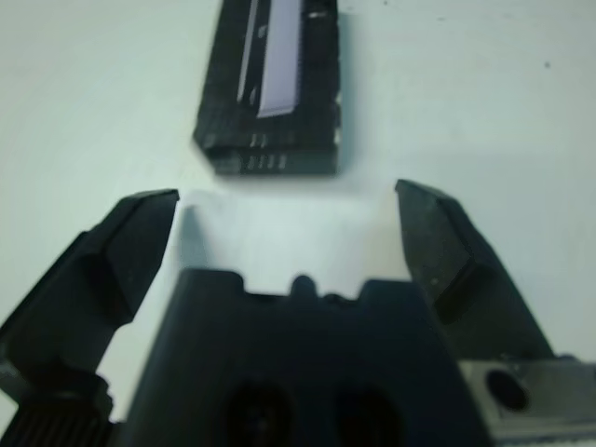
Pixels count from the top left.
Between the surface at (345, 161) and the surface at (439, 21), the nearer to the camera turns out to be the surface at (345, 161).
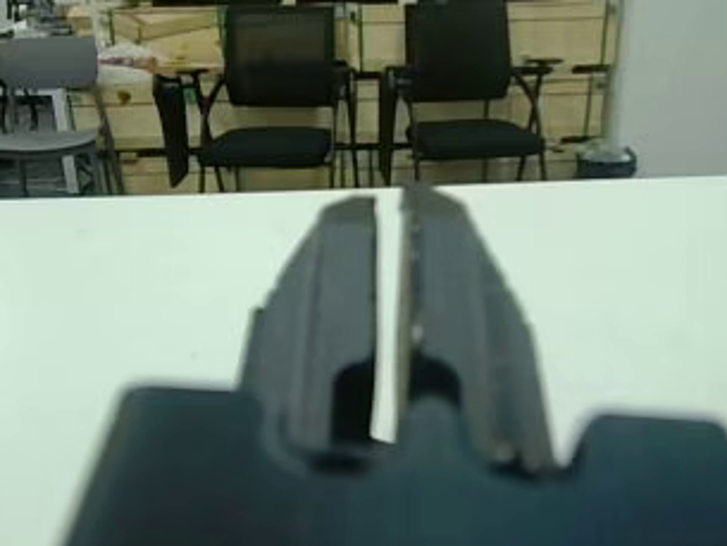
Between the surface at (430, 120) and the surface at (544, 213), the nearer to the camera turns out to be the surface at (544, 213).
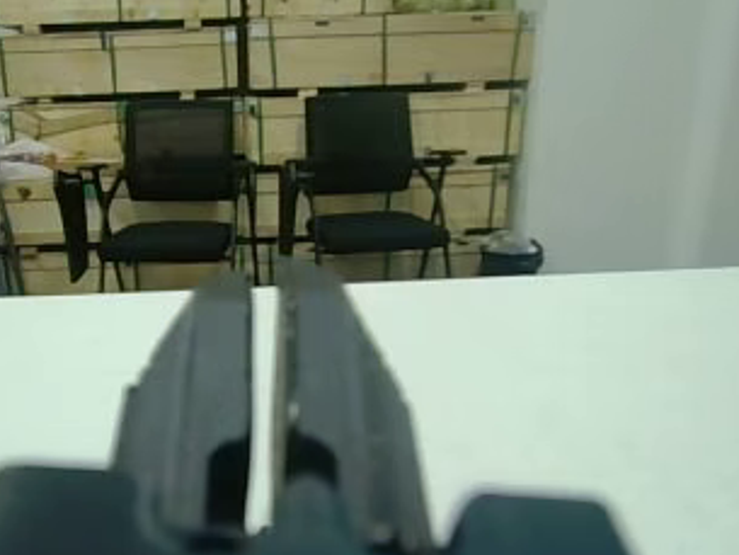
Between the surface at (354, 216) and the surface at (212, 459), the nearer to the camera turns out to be the surface at (212, 459).
